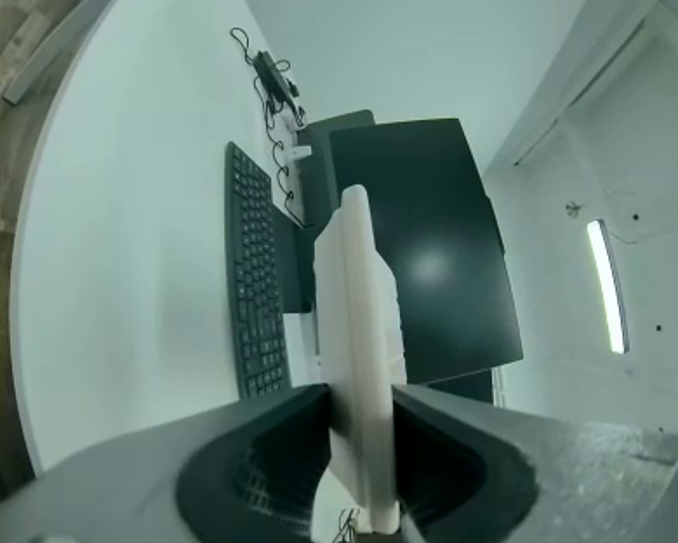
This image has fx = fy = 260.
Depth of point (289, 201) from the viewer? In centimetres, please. 59.2
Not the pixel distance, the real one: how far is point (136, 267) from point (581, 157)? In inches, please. 125.3
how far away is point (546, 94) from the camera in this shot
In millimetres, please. 1561
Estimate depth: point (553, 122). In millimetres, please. 1957
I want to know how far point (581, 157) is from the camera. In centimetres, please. 183.2
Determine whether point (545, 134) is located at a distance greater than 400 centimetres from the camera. No.
